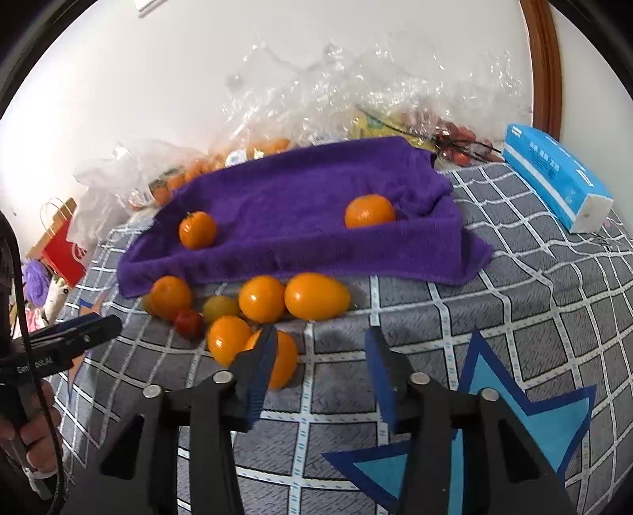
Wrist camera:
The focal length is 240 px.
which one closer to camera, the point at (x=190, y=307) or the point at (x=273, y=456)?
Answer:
the point at (x=273, y=456)
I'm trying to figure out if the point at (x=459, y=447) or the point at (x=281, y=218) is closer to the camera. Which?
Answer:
the point at (x=459, y=447)
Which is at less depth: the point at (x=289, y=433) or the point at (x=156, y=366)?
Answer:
the point at (x=289, y=433)
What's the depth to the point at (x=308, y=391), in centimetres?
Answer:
13.0 cm
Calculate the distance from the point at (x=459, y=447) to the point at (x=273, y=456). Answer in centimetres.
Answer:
9.8 cm
